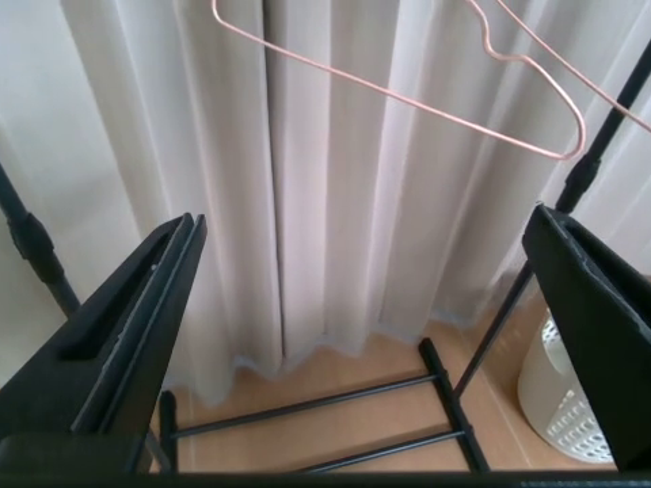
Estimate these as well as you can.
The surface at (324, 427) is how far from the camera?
approx. 46.8 inches
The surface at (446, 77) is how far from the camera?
approx. 30.8 inches
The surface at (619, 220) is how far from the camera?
approx. 49.4 inches
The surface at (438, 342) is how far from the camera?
approx. 54.9 inches
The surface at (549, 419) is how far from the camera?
approx. 43.0 inches
